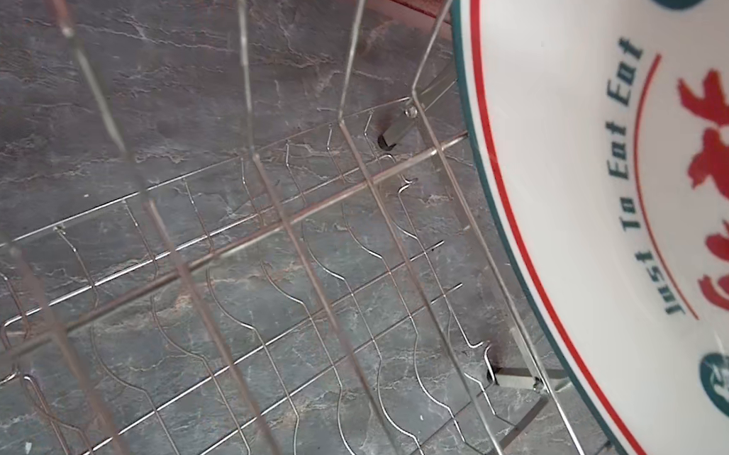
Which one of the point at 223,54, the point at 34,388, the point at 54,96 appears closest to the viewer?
the point at 34,388

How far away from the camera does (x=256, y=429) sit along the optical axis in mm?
371

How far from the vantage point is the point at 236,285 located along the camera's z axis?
1.270ft

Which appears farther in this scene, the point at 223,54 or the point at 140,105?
the point at 223,54

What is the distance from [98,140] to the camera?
37.9 cm

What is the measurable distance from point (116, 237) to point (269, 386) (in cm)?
14.6

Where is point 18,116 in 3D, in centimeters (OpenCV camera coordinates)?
(-22.6, -7.0, 36.7)

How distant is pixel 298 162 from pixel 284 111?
0.04 meters

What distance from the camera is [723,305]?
97 millimetres

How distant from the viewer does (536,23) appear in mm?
108

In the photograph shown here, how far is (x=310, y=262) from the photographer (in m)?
0.40

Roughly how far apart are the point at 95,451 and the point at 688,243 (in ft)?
1.21

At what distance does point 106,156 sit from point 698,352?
1.261 feet

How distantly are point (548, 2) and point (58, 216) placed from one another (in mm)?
357

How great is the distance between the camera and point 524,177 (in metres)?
0.13

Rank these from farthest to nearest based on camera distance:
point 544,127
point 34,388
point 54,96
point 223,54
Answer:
point 223,54, point 54,96, point 34,388, point 544,127

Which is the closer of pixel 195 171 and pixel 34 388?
pixel 34 388

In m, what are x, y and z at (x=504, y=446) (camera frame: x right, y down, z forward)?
(0.129, 0.186, 0.422)

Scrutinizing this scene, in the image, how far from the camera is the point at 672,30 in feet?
0.28

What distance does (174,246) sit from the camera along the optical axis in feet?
1.25

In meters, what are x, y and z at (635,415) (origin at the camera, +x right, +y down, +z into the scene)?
(0.080, 0.052, 0.130)

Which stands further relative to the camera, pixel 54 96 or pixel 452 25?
pixel 54 96

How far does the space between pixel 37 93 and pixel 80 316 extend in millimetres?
147
